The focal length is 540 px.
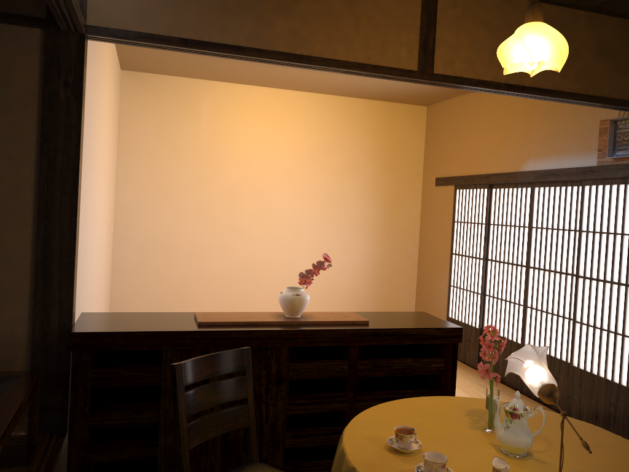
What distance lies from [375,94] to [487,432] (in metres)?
4.89

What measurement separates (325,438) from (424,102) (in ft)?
16.2

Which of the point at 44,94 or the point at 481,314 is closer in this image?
the point at 44,94

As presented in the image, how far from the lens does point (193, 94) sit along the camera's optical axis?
249 inches

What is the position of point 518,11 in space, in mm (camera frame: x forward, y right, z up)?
(3440, 1290, 1315)

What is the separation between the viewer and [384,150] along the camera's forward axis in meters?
7.04

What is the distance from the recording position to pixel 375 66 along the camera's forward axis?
10.4ft

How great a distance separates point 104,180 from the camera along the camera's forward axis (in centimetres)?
461

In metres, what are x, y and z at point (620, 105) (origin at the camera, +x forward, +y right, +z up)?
(3.69, 2.08, 0.78)

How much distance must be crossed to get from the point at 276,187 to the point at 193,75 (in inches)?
63.2

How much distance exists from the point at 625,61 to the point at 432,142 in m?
3.37

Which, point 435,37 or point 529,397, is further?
point 529,397

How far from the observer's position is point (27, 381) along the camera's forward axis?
249 centimetres

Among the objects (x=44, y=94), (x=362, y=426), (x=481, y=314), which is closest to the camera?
(x=362, y=426)

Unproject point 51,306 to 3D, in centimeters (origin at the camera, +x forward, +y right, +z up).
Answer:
(272, -131, -43)

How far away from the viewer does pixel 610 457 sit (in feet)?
7.26

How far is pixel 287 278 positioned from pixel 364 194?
1460mm

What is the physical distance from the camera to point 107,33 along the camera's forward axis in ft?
9.00

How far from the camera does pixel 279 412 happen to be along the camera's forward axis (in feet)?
9.79

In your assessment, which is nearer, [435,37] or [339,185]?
[435,37]

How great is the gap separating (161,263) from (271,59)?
3.89m

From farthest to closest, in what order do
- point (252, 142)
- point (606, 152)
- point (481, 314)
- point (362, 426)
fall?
point (252, 142)
point (481, 314)
point (606, 152)
point (362, 426)

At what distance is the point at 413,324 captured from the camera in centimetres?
330
